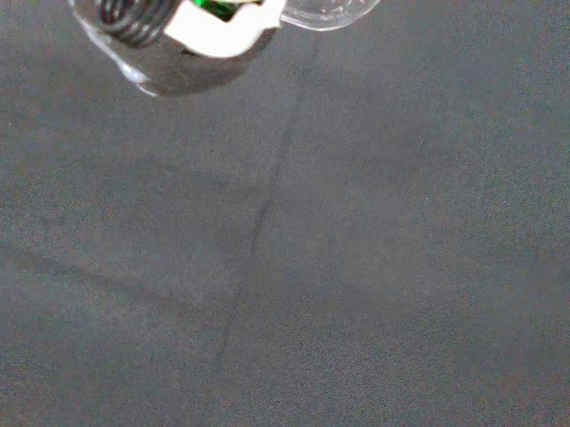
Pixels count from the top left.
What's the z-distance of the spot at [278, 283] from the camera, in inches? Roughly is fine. 10 inches, roughly.
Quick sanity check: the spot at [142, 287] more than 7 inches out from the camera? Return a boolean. true
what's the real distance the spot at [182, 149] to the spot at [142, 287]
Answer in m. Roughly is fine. That's roughly 0.07 metres.
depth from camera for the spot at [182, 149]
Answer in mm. 265 millimetres or so.
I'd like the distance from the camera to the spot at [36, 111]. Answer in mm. Around 255 millimetres.
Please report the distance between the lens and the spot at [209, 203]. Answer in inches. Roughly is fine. Its depth is about 10 inches.
